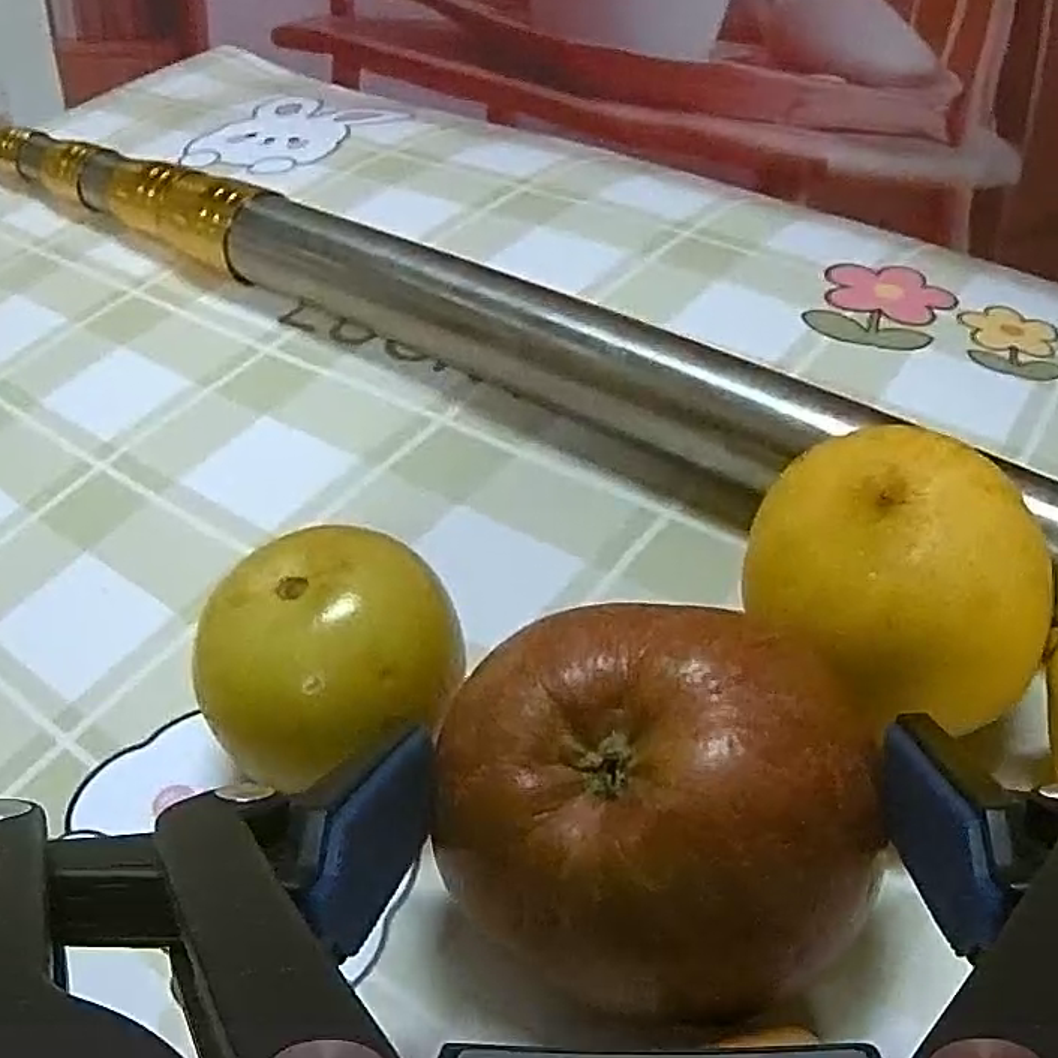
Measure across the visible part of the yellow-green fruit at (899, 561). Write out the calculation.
Actual size: about 5.4 cm
Edges: (787, 466), (1032, 675)
Apparent size = sqrt((1032 - 787)^2 + (675 - 466)^2) = 322 px
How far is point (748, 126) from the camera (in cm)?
58.1
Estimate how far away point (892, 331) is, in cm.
32.4
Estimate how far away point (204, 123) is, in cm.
45.0
